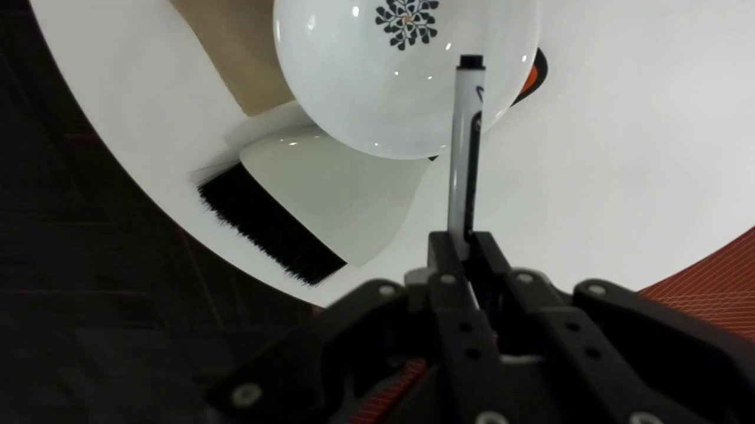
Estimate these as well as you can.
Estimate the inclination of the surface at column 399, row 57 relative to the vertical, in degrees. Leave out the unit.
73
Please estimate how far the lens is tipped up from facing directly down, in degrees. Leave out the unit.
37
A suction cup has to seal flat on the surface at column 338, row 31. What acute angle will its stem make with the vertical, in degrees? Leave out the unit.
56
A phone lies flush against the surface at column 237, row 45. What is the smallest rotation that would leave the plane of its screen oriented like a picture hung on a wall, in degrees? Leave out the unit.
87
